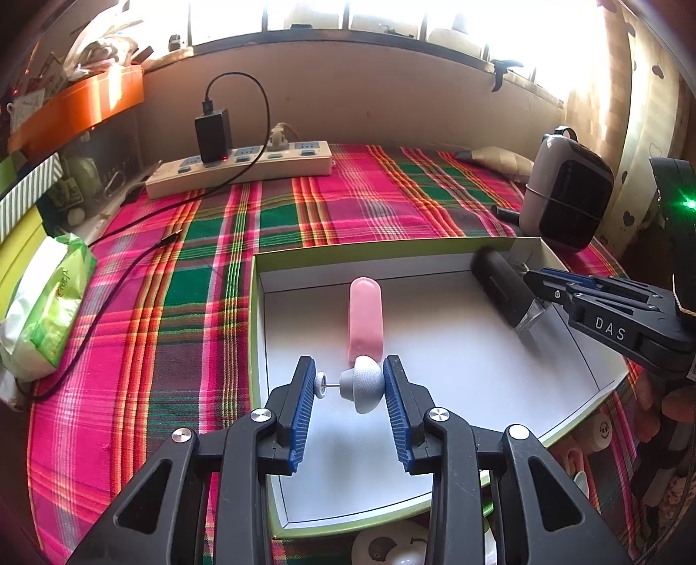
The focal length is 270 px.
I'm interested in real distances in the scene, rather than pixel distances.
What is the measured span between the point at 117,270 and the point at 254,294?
0.177 meters

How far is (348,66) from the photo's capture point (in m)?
0.332

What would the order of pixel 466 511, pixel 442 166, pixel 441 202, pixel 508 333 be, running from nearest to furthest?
pixel 466 511 → pixel 508 333 → pixel 441 202 → pixel 442 166

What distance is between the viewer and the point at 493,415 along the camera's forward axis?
5.08 inches

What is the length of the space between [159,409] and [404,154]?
18.25 inches

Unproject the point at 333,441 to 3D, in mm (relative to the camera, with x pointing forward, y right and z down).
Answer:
(119, -7, 72)

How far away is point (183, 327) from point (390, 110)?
1.553 ft

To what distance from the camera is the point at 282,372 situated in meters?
0.141

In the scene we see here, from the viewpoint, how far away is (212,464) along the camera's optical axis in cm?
6.0

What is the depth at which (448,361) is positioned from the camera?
0.153m

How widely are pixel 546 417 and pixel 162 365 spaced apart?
24.9cm

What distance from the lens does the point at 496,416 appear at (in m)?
0.129

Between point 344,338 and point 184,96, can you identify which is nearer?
point 344,338

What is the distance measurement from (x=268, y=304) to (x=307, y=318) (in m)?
0.028

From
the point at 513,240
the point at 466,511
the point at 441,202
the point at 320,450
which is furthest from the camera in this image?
the point at 441,202

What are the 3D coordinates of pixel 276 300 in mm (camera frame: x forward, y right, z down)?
(174, -47, 3)

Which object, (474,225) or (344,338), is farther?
(474,225)

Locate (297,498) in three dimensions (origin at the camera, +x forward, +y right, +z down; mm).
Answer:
(97, -23, 95)

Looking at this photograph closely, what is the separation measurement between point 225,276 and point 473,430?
7.32 inches

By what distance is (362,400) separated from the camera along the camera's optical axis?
10.4 centimetres

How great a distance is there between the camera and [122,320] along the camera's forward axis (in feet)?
0.497

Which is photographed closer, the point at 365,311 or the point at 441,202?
the point at 365,311

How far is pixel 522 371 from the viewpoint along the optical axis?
0.486 ft
